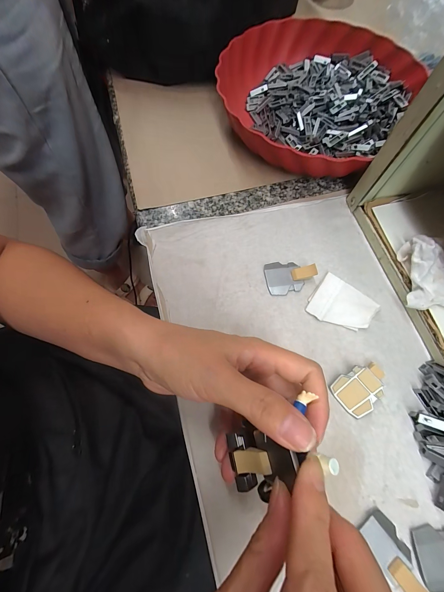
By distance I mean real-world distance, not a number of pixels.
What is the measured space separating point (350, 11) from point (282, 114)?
30.8 centimetres

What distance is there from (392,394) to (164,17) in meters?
0.47

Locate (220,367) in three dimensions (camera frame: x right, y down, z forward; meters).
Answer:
(-0.001, 0.039, 0.134)

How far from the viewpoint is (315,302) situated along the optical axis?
24.1 centimetres

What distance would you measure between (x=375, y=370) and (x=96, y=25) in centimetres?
56.0

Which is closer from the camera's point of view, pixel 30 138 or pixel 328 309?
pixel 328 309

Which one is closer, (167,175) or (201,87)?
(201,87)

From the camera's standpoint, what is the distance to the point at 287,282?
0.25m

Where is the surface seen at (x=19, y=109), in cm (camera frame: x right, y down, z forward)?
(-25.0, -23.0, 30.6)

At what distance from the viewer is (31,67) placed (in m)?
0.28

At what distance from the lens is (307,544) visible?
0.297ft

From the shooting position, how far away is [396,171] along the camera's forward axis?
227 millimetres

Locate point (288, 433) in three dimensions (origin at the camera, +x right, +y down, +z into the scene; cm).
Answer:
(3.1, 6.3, 11.4)

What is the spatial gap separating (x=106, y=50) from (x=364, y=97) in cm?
36.7

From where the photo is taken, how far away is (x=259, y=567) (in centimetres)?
10.2

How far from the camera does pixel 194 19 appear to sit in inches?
11.62

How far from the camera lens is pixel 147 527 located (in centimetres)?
25.6

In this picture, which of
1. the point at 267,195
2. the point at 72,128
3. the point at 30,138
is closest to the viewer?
the point at 267,195

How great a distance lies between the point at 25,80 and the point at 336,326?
1.467 feet

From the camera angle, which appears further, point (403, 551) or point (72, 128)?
point (72, 128)

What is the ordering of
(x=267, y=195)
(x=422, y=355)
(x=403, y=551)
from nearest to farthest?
(x=403, y=551), (x=422, y=355), (x=267, y=195)

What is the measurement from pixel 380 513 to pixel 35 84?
556mm

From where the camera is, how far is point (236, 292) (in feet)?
0.81
